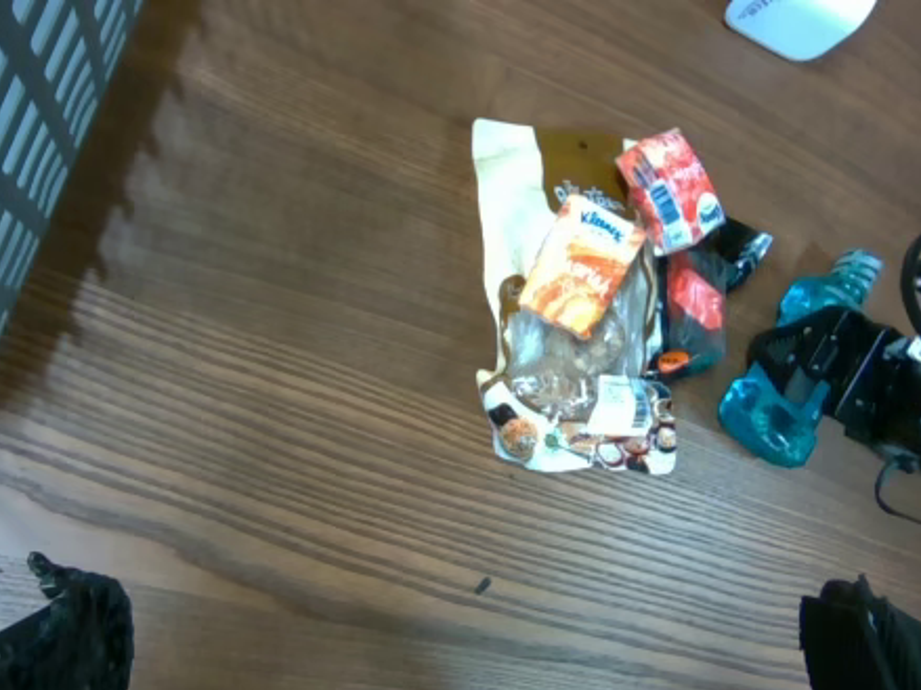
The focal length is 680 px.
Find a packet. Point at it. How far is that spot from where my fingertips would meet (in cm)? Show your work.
Where the fingertips would meet: at (465, 620), depth ≈ 9.5 cm
Packet: at (672, 196), depth ≈ 43.1 cm
Ahead = object depth - fingertip depth = 43.1 - 9.5 = 33.6 cm
Right of the fingertips ≈ 12.8 cm
Down from the fingertips ≈ -15.0 cm
Distance = sqrt(ahead^2 + right^2 + down^2) = sqrt(33.6^2 + 12.8^2 + (-15.0)^2) = 39.0 cm
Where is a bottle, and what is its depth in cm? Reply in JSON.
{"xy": [770, 420], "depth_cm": 47.2}
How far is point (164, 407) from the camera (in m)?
0.379
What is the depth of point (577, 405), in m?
0.434
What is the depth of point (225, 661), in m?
0.391
